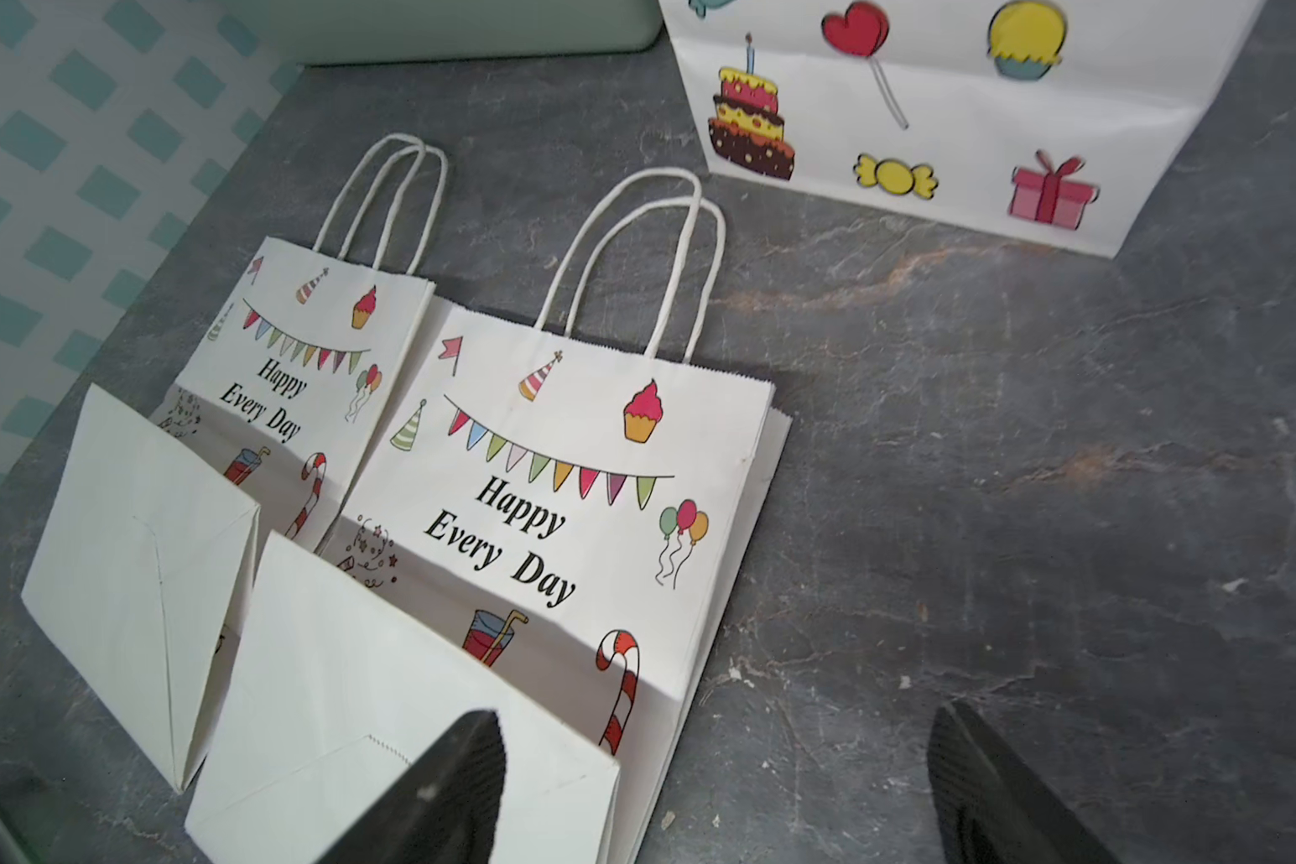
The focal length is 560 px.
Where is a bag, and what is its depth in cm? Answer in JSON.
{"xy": [991, 90], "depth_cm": 21.5}
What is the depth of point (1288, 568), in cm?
19.2
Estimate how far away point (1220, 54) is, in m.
0.172
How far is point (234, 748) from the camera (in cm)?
26.6
